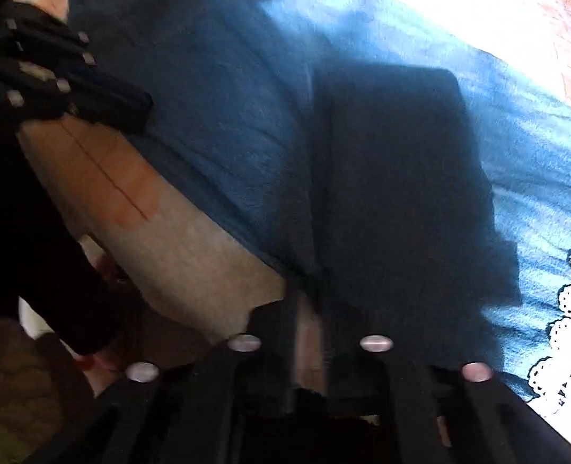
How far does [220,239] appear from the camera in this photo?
144 mm

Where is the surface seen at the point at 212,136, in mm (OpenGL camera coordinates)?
(-37, 48, -156)

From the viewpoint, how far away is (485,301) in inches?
4.52

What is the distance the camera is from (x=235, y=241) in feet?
0.47

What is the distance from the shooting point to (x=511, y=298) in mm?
113

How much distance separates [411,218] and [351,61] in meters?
0.11

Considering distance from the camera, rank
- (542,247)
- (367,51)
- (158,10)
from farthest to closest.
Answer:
(158,10), (367,51), (542,247)

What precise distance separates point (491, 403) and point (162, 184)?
6.36 inches

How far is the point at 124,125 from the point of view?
0.15m

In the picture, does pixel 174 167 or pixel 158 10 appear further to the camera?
pixel 158 10

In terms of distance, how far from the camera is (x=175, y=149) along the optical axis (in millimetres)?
156

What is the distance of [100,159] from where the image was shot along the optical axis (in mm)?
170

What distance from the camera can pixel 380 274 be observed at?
12.5cm

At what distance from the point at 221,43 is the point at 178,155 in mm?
90

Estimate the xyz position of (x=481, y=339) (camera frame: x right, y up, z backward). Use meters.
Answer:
(0.077, -0.045, -0.110)

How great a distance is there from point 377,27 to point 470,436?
9.66 inches

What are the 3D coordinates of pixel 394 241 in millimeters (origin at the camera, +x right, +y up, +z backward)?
(45, -4, -129)

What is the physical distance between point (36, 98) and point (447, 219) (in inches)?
7.51

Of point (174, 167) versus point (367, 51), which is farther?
point (367, 51)

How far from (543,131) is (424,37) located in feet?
0.36

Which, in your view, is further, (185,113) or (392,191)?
(185,113)

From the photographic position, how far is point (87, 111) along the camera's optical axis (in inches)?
5.11

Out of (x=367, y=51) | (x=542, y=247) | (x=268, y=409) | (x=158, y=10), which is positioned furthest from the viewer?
(x=158, y=10)
